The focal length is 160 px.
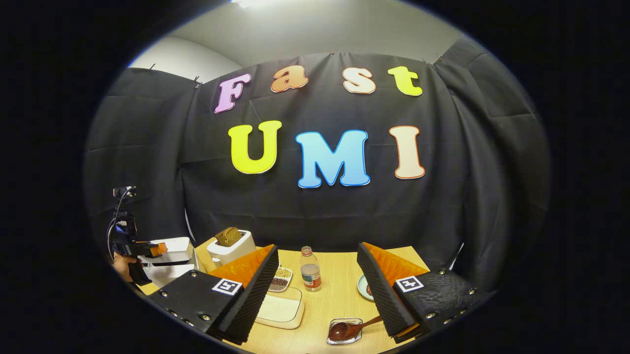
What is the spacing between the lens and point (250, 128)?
0.78 metres

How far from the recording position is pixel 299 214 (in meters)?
0.77

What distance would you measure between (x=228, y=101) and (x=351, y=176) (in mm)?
900

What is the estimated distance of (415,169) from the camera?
2.238 ft

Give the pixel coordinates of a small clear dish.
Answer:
[355, 339]

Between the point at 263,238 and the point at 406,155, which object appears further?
the point at 263,238

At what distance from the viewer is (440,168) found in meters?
0.65

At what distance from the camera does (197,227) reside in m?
0.82

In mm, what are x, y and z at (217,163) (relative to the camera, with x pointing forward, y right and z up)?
(798, -583, 104)

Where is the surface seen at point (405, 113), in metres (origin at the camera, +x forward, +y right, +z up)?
(0.686, 0.472, 0.402)

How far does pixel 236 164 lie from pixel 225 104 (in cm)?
45.7

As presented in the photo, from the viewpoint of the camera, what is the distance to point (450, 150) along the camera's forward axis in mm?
620

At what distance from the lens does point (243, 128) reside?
78.2 cm

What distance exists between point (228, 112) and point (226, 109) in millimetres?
31

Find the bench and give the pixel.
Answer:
(334, 300)

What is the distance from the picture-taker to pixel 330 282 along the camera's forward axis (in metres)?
0.46

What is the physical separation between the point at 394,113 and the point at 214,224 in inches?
50.72
